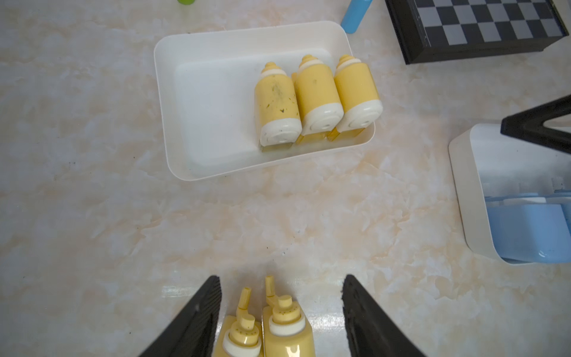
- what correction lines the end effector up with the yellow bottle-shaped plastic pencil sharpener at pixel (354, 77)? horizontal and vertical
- Right by 3.2 inches and up by 3.0 inches.
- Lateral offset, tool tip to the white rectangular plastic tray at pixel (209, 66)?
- Left by 4.4 inches.
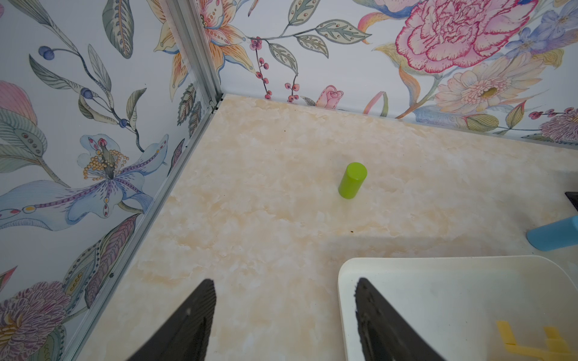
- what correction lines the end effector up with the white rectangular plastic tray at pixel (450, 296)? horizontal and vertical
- Right by 8.3 inches and down by 6.2 inches.
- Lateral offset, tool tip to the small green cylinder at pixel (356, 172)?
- Right by 3.9 inches.
